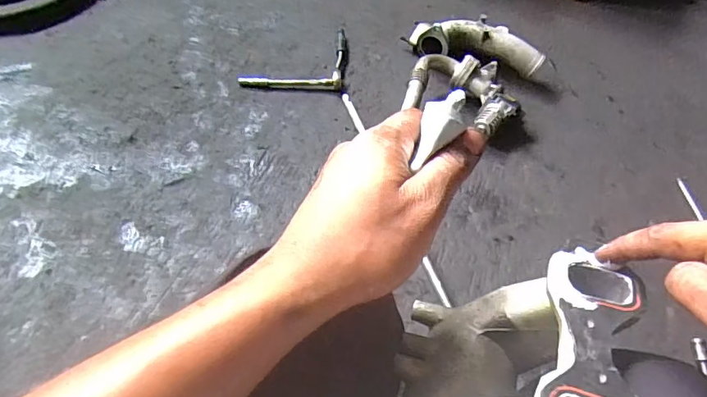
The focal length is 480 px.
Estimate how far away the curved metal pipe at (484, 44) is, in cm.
107.9
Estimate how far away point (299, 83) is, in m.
1.067
